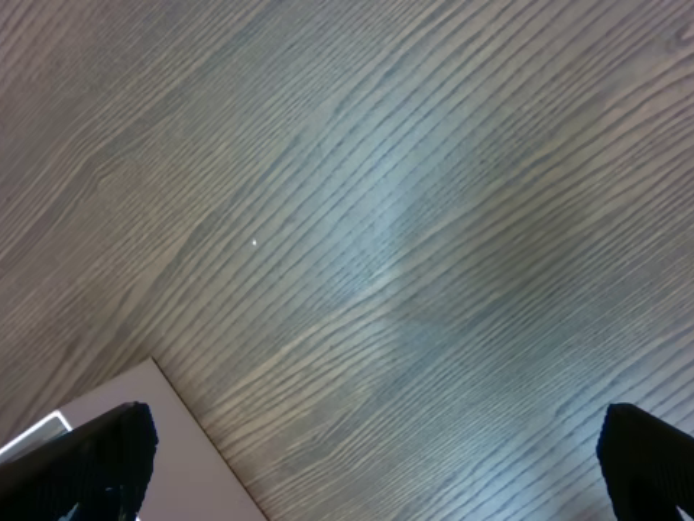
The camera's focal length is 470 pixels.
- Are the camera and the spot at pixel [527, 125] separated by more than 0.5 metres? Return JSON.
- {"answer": false}
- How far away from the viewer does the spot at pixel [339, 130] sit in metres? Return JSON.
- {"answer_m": 0.352}
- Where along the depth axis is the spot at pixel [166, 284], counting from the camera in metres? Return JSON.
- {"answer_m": 0.395}
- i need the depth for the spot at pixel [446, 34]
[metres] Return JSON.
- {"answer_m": 0.328}
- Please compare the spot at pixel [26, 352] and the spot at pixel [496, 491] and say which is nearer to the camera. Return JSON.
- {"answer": "spot at pixel [496, 491]"}
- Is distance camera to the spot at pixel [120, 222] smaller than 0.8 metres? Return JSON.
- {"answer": true}
